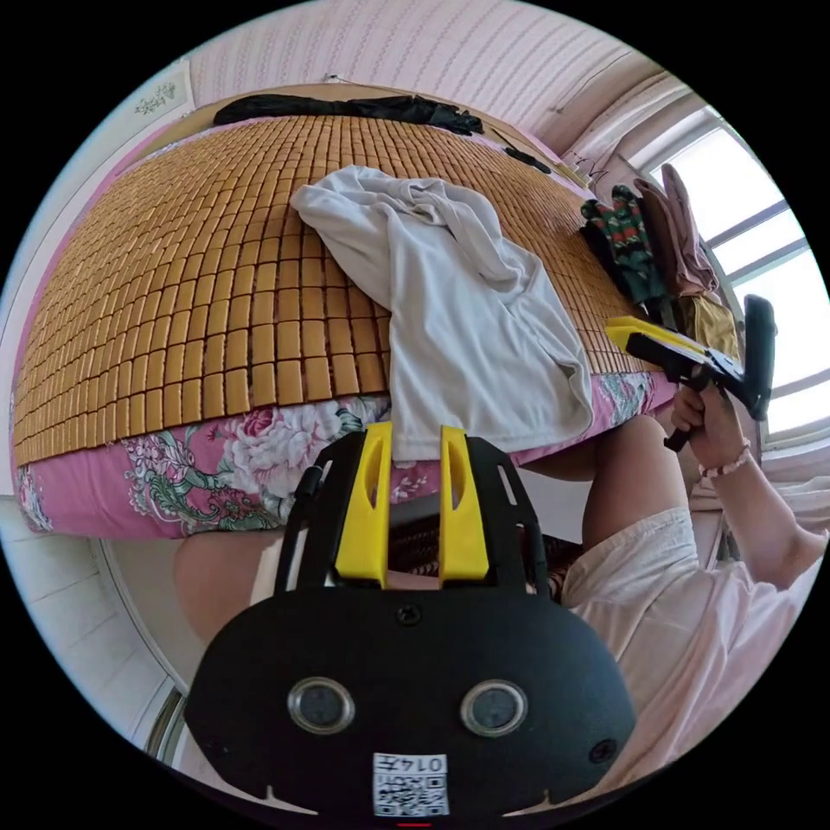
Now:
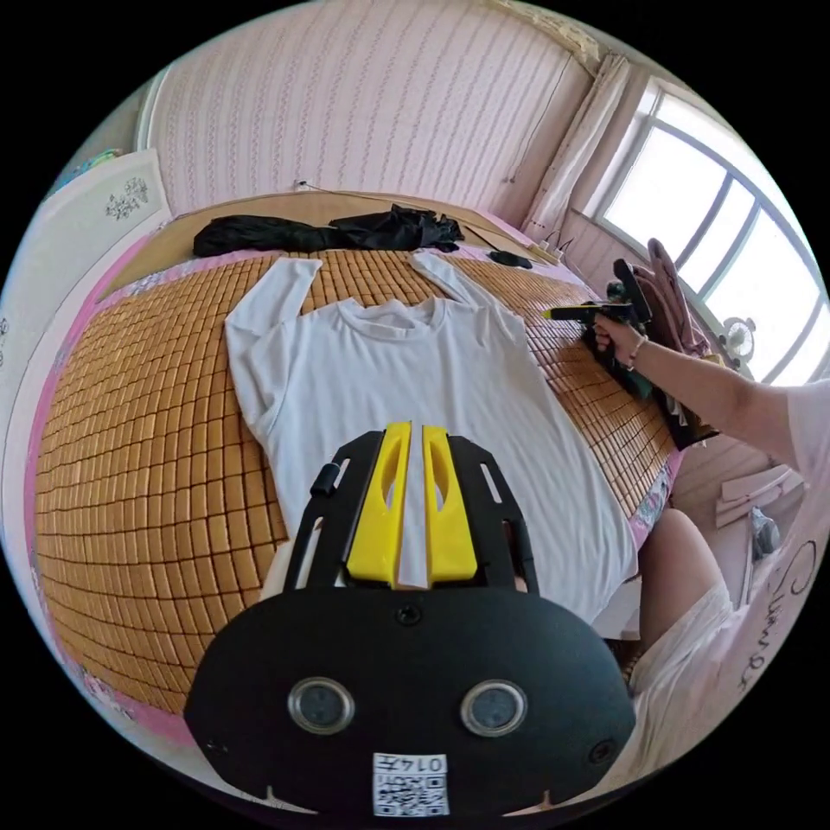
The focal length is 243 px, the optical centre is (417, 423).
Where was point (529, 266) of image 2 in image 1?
[547, 172]
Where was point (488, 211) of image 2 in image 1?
[528, 131]
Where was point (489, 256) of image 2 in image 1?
[504, 150]
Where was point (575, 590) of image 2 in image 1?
[500, 393]
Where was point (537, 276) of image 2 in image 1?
[552, 180]
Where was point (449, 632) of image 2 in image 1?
on the gripper
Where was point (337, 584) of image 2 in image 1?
on the gripper
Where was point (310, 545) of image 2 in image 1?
on the gripper
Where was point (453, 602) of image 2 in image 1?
on the gripper
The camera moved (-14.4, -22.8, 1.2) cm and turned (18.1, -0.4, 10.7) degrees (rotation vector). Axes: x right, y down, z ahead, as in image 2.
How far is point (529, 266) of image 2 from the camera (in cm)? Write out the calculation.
Match in image 1: (547, 172)
Lens distortion: too large to triangulate
Depth by eye ≈ 95.8 cm
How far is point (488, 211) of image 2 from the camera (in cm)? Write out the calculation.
Match in image 1: (528, 131)
Lens distortion: too large to triangulate
Depth by eye ≈ 156.7 cm
